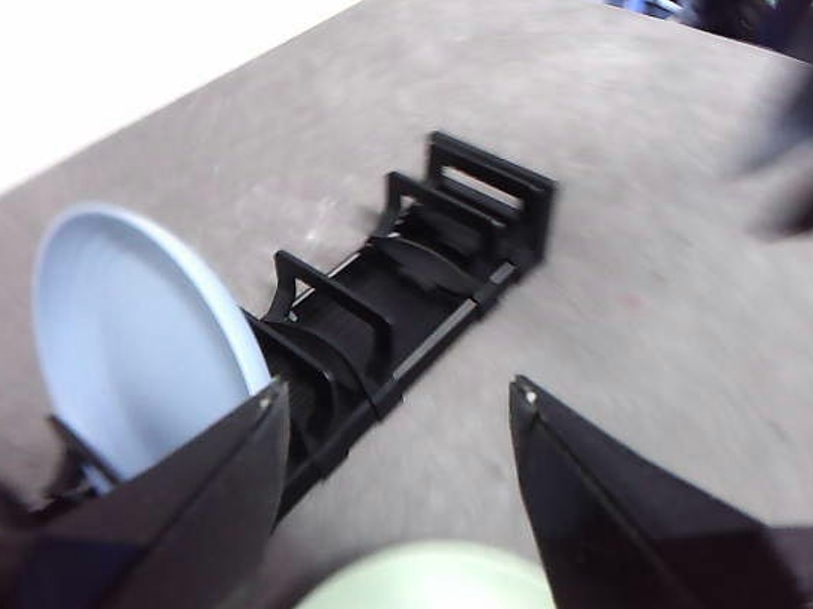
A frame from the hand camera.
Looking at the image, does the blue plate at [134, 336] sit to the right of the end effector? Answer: no
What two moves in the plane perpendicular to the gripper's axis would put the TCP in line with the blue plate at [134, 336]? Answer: left by 149 millimetres and down by 101 millimetres
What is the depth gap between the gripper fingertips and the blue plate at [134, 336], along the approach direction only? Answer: roughly 230 millimetres
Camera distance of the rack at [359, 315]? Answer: roughly 433 millimetres
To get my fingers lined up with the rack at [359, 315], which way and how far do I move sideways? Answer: left by 26 millimetres
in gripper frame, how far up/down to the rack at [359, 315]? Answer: down by 111 millimetres
